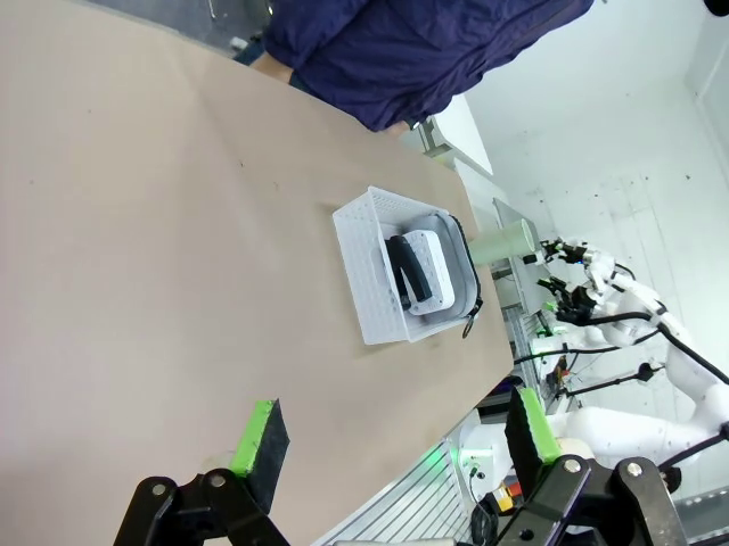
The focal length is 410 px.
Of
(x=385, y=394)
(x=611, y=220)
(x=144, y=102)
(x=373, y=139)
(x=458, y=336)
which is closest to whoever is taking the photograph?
(x=144, y=102)

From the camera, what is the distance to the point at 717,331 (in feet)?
7.553

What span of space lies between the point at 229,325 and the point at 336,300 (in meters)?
0.178

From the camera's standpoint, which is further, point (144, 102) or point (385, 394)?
point (385, 394)

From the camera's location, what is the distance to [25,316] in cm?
22.4

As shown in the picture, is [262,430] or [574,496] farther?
[262,430]

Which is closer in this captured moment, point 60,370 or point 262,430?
point 262,430

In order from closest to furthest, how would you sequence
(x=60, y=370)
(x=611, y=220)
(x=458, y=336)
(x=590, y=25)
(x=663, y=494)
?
(x=663, y=494) → (x=60, y=370) → (x=458, y=336) → (x=590, y=25) → (x=611, y=220)

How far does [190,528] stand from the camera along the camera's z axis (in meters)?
0.090

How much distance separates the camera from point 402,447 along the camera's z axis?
1.831ft

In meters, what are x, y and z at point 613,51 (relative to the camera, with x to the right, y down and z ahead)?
(1.711, -1.566, 2.172)

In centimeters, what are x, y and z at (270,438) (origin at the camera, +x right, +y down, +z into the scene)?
(-2.9, 5.0, 12.1)

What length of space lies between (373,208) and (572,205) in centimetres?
302.7

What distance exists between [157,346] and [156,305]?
0.035 m

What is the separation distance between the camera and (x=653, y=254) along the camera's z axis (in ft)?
8.646

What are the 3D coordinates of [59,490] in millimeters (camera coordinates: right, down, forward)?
(-213, 148, 205)

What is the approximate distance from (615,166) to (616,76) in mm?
720

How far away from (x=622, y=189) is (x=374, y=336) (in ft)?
10.111

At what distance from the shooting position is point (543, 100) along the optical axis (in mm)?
2803

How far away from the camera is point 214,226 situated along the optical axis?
1.317 ft

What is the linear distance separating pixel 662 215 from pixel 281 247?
3.206 m

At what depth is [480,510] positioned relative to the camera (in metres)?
0.951

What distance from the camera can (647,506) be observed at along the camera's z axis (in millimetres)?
68
